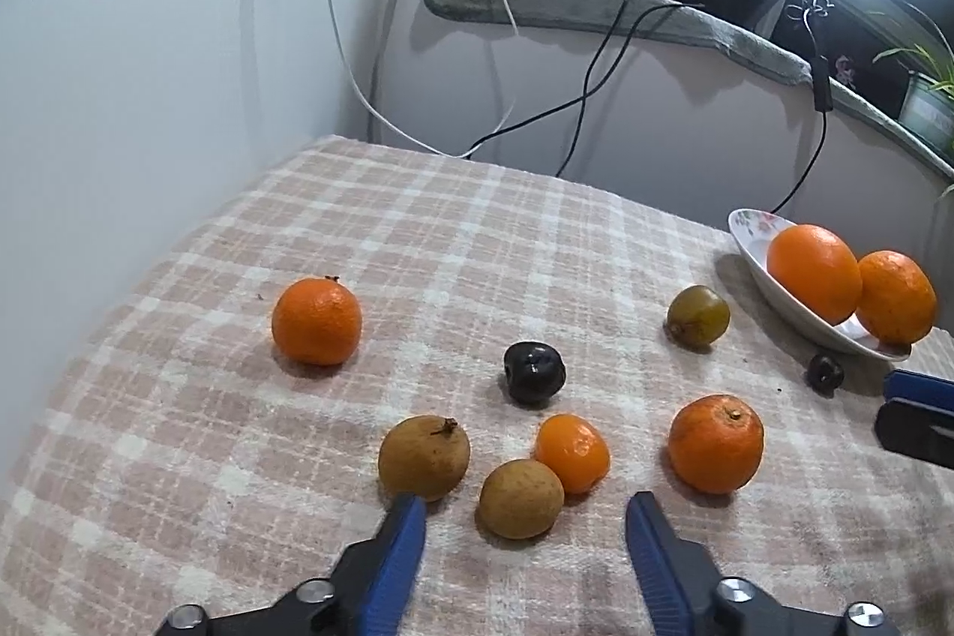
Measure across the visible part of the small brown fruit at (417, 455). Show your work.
Actual span ≈ 2.7 cm
Opposite edges: (379, 449), (467, 464)
Apparent span = sqrt((467 - 379)^2 + (464 - 449)^2) = 89 px
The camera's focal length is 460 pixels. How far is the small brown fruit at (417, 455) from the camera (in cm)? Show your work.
Distance = focal length * actual span / apparent span = 460 * 2.7 / 89 = 14.0 cm
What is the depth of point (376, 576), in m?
0.081
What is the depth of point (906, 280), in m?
0.235
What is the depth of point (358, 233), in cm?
24.3
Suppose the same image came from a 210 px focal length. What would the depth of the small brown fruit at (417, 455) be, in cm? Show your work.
Distance = focal length * actual span / apparent span = 210 * 2.7 / 89 = 6.4 cm
